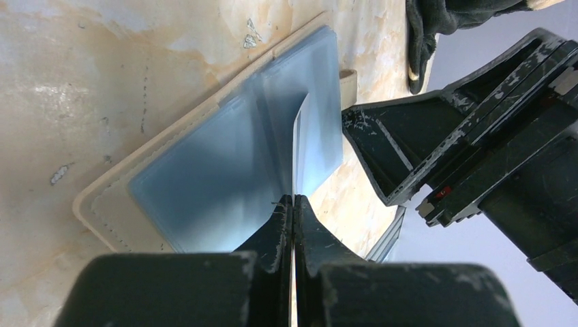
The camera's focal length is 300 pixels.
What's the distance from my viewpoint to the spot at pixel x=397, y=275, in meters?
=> roughly 0.033 m
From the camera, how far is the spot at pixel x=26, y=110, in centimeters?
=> roughly 7.1 cm
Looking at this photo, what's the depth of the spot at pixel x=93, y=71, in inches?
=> roughly 3.2 in
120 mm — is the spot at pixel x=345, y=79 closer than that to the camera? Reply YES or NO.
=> NO
